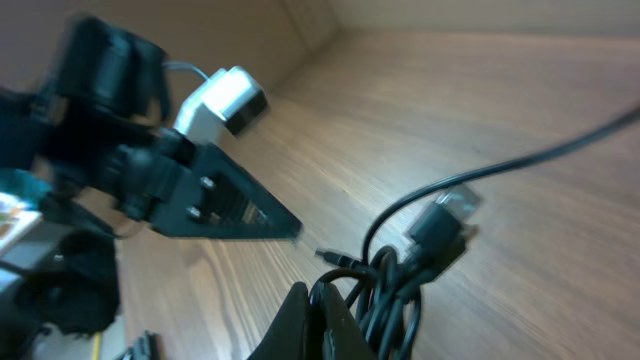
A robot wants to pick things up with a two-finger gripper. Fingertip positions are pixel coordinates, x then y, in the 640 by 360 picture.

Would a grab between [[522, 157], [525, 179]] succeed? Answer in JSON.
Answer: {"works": true}

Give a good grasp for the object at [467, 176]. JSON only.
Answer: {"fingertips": [[511, 158], [529, 180]]}

